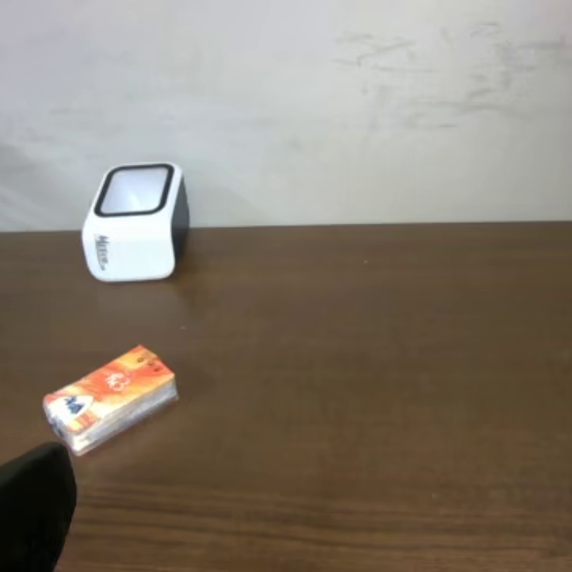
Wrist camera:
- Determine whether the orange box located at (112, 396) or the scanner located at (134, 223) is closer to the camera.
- The orange box is closest.
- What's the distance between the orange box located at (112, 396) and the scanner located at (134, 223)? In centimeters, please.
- About 22.4 cm, straight-line.
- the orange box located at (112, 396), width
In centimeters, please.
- It measures about 4.6 cm.
